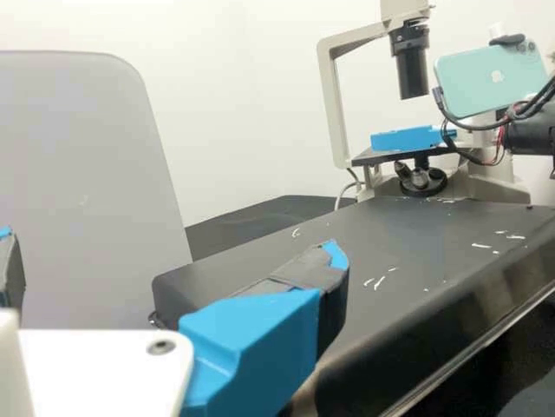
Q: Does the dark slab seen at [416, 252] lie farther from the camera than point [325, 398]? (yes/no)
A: Yes
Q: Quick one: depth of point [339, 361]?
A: About 0.213 meters
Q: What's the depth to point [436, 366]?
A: About 0.243 meters
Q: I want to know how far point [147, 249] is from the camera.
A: About 0.443 meters
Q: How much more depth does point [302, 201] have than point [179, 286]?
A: About 0.889 meters
